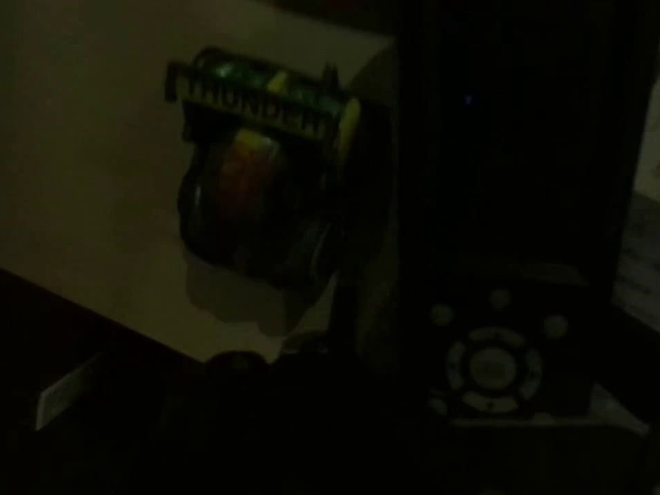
**Could you estimate how far the spot at (x=128, y=103) is from the camera? Tell me briefly.**
The depth is 21.3 cm.

**Q: distance between the spot at (x=59, y=237) and the spot at (x=128, y=103)? Tell me briefly.**
About 7.8 cm, straight-line.

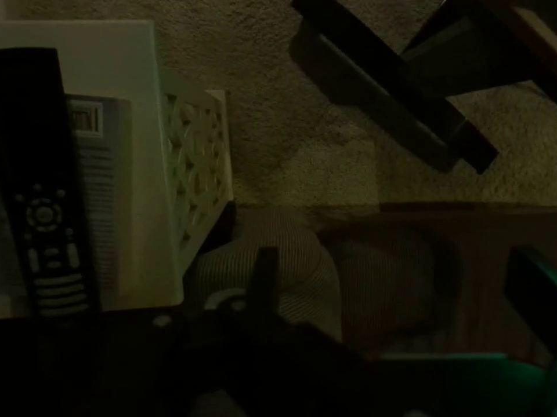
**Could you estimate how far the spot at (x=145, y=237) is from the camera? Tell me briefly.**
The depth is 40.1 cm.

**Q: distance between the spot at (x=304, y=77) and the spot at (x=447, y=227)? Tell me briefly.**
About 53.9 cm, straight-line.

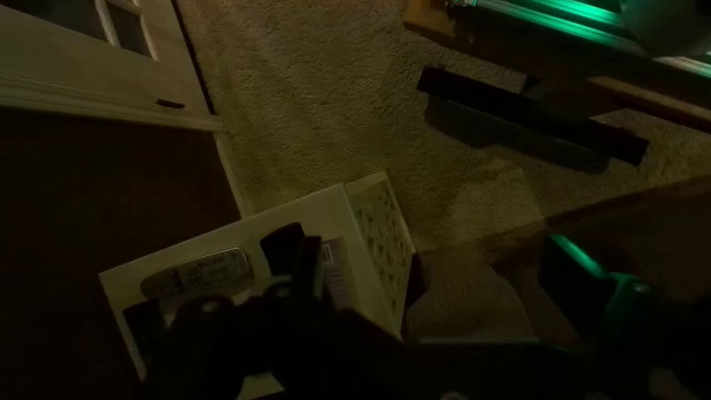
**Could you estimate how far the spot at (x=103, y=149) is from the camera? Tell me briefly.**
The depth is 82.2 cm.

**Q: distance between the spot at (x=24, y=236) and the spot at (x=689, y=158)? Tell me briefly.**
About 149.7 cm, straight-line.

